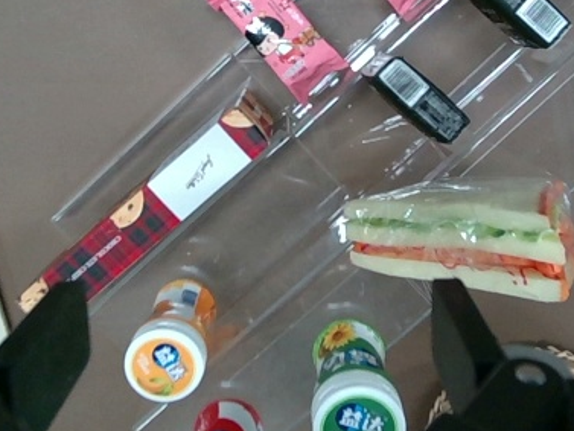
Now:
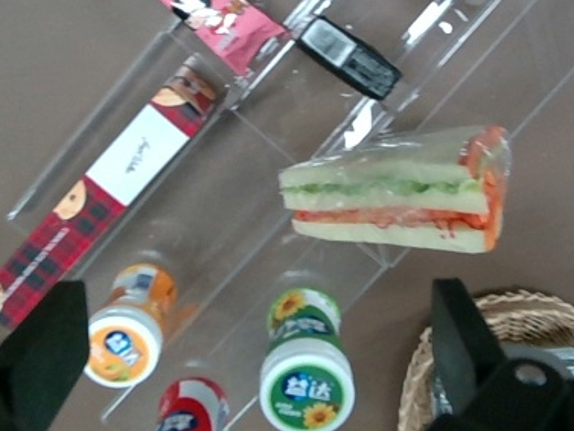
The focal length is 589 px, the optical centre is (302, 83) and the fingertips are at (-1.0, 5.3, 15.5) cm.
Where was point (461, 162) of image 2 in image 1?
[541, 212]
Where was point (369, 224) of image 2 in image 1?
[435, 263]
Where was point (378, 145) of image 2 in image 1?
[447, 186]
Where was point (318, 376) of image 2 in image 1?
[373, 410]
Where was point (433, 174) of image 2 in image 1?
[510, 220]
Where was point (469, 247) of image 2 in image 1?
[543, 295]
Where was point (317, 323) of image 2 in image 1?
[369, 356]
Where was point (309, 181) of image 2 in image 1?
[376, 215]
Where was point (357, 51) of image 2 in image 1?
[429, 93]
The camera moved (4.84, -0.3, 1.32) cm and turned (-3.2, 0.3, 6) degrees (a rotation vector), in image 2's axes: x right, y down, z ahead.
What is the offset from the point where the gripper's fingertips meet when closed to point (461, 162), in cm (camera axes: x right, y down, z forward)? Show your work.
Match in image 1: (541, 212)
Lens distortion: small
Without the rotation = (541, 212) rotated by (3.2, -0.3, -6) degrees = (546, 153)
Parallax in x = 546 - 461 = 85 px
Pixels from centre = 546 - 302 = 244 px
Depth = (focal length × move right - pixels from centre × move ahead) / parallax = (589 × 4.84 - 244 × 1.32) / 85 = (2850.76 - 322.08) / 85 = 2528.68 / 85 = 29.7 cm
Right of the camera = (x - centre x) × depth / focal length = (461 - 302) × 29.7 / 589 = 8.0 cm
Down from the camera = (y - centre y) × depth / focal length = (162 - 83) × 29.7 / 589 = 4.0 cm
From the fingertips = (right, down, depth) - fingertips = (8.0, 4.0, 29.7) - (-1.0, 5.3, 15.5) = (9.0, -1.3, 14.2) cm
Between the fingers? no
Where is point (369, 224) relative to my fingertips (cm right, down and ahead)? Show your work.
Match in image 1: (435, 263)
Lens distortion: small
Without the rotation = (435, 263) rotated by (3.2, -0.3, -6) degrees = (446, 213)
Parallax in x = 446 - 369 = 77 px
Pixels from centre = 446 - 302 = 144 px
Depth = (focal length × move right - pixels from centre × move ahead) / parallax = (589 × 4.84 - 144 × 1.32) / 77 = (2850.76 - 190.08) / 77 = 2660.68 / 77 = 34.6 cm
Right of the camera = (x - centre x) × depth / focal length = (369 - 302) × 34.6 / 589 = 3.9 cm
Down from the camera = (y - centre y) × depth / focal length = (224 - 83) × 34.6 / 589 = 8.3 cm
From the fingertips = (right, down, depth) - fingertips = (3.9, 8.3, 34.6) - (-1.0, 5.3, 15.5) = (4.9, 3.0, 19.1) cm
Between the fingers? no
